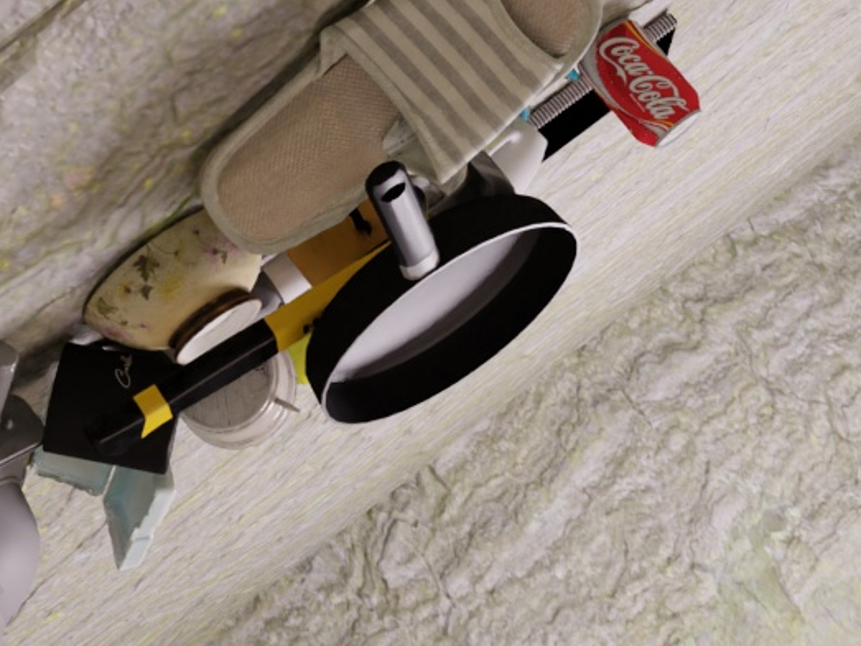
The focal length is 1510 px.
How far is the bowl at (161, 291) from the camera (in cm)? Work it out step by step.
Endpoints: (91, 332), (215, 225)
Actual span ≈ 11.5 cm
Span in pixels = sqrt((215 - 91)^2 + (332 - 225)^2) = 164 px
Distance = focal length * actual span / span in pixels = 1510 * 11.5 / 164 = 105.9 cm
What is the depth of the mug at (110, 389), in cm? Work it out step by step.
Endpoints: (48, 402), (175, 426)
Actual span ≈ 9.2 cm
Span in pixels = sqrt((175 - 48)^2 + (426 - 402)^2) = 129 px
Distance = focal length * actual span / span in pixels = 1510 * 9.2 / 129 = 107.7 cm
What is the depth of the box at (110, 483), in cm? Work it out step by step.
Endpoints: (33, 468), (173, 496)
Actual span ≈ 11.1 cm
Span in pixels = sqrt((173 - 33)^2 + (496 - 468)^2) = 143 px
Distance = focal length * actual span / span in pixels = 1510 * 11.1 / 143 = 117.2 cm
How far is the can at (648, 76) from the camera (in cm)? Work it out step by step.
Endpoints: (598, 35), (679, 131)
Actual span ≈ 10.6 cm
Span in pixels = sqrt((679 - 598)^2 + (131 - 35)^2) = 126 px
Distance = focal length * actual span / span in pixels = 1510 * 10.6 / 126 = 127.0 cm
